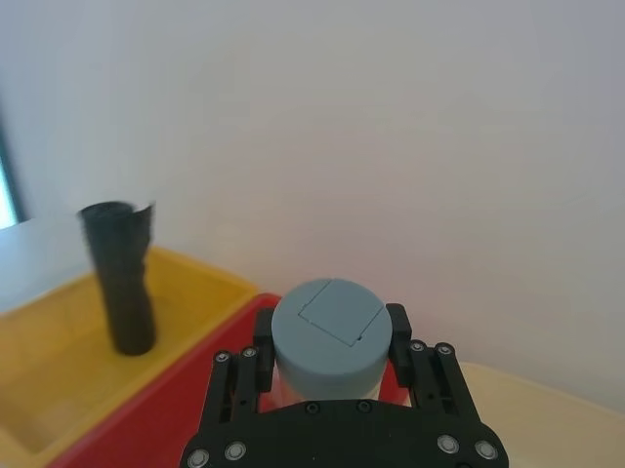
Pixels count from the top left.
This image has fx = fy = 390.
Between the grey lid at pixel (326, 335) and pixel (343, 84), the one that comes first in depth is the grey lid at pixel (326, 335).
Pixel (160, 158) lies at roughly 54.8 centimeters from the camera.
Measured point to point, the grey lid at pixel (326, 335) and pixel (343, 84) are 27.0 centimeters apart.
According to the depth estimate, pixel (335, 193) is 40.4 centimeters from the camera.
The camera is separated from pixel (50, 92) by 67.1 centimeters.
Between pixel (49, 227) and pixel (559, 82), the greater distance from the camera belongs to pixel (49, 227).
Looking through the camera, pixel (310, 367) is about 14.2 centimeters away.
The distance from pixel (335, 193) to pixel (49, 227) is 46.3 centimeters.
